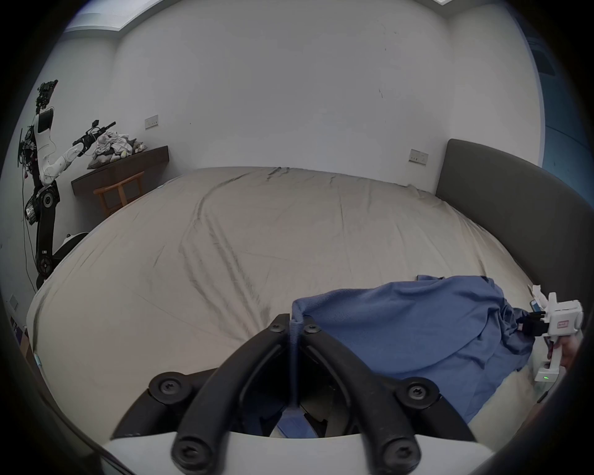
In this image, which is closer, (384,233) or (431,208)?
(384,233)

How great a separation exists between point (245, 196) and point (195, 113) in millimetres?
955

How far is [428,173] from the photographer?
1.11 meters

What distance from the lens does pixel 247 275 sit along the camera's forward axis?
338 millimetres

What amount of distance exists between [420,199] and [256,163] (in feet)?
3.71

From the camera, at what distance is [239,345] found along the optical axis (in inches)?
8.51

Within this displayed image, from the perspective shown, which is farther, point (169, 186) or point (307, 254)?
point (169, 186)

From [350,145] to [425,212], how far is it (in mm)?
675

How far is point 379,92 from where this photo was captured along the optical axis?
83.1cm

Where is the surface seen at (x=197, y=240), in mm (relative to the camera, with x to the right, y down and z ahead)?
(-265, 6, 419)

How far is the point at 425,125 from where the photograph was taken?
0.91 metres

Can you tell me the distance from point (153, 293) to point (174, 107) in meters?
1.46

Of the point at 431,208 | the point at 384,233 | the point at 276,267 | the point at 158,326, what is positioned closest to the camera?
the point at 158,326

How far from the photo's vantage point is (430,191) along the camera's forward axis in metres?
1.19

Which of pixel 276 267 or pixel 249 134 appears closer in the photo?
pixel 276 267

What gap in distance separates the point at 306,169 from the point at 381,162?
55.6 cm

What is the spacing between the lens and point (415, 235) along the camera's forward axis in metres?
0.52

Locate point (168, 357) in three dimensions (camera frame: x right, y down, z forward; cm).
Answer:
(-19.1, 17.7, 17.3)

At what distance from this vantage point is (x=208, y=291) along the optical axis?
292 millimetres

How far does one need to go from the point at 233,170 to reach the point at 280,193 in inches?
21.75

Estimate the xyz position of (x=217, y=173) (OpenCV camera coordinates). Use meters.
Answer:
(-0.517, -0.422, 1.018)

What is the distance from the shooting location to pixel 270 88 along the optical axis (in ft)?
2.86

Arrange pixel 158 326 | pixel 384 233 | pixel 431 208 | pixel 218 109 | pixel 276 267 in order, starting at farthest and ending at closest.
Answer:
pixel 218 109 → pixel 431 208 → pixel 384 233 → pixel 276 267 → pixel 158 326
